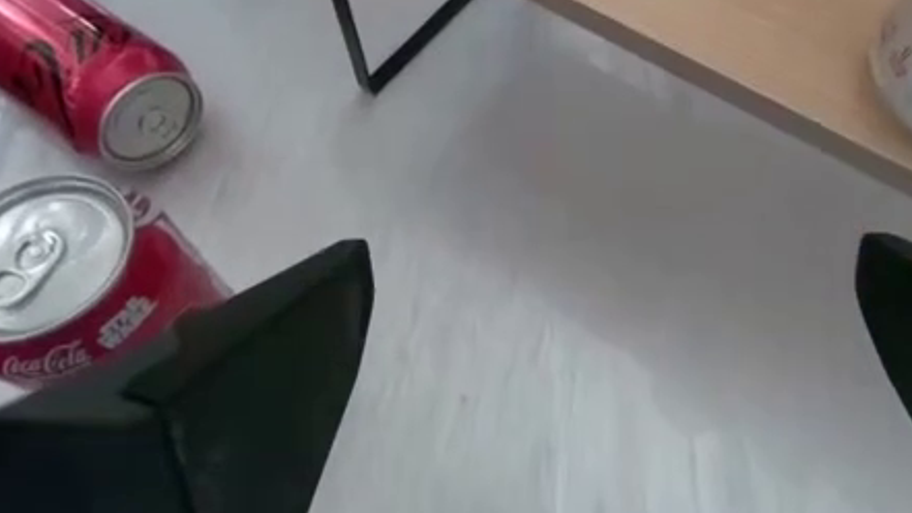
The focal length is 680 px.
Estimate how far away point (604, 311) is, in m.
0.326
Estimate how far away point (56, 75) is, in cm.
30.6
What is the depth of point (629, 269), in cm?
33.8
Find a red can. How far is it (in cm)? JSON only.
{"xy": [29, 36], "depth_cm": 31.4}
